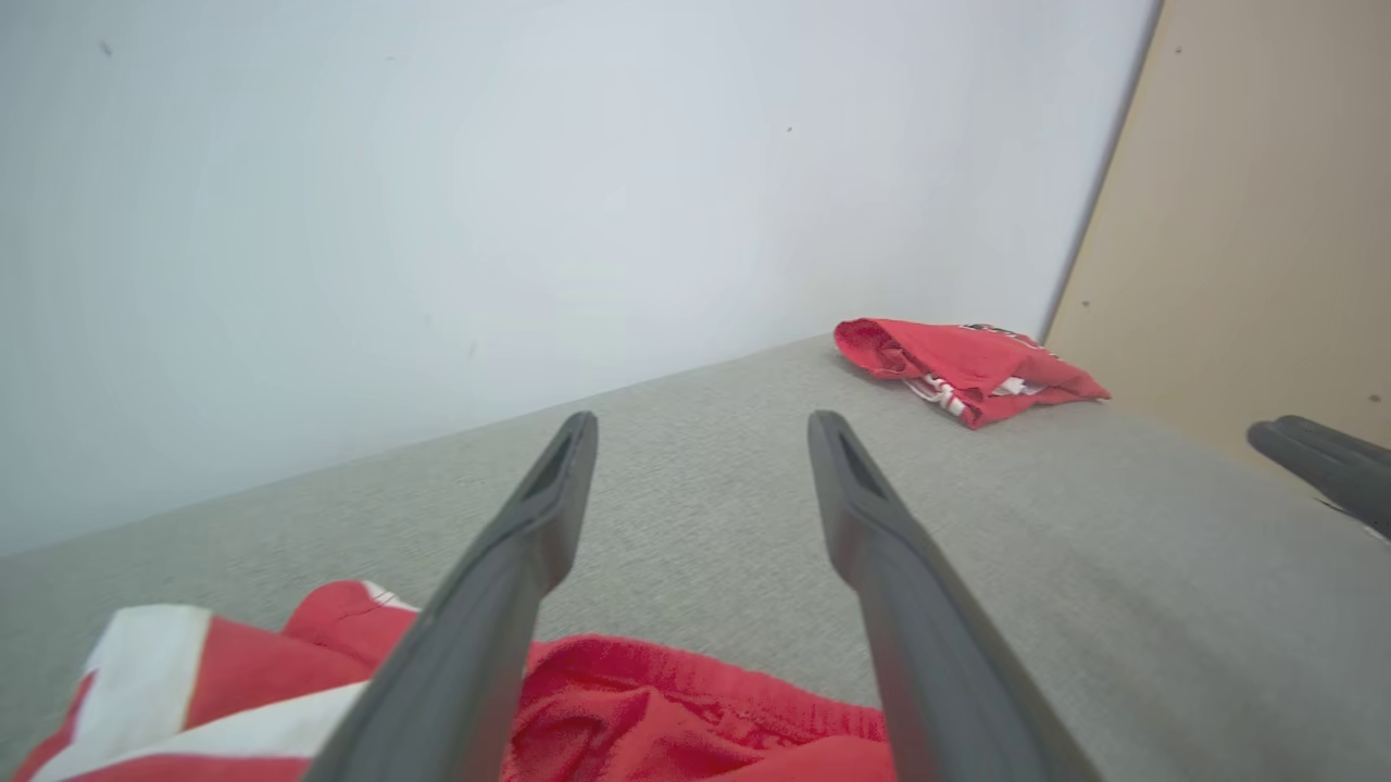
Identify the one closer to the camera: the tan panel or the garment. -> the garment
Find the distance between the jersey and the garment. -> 385 mm
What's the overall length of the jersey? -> 207 mm
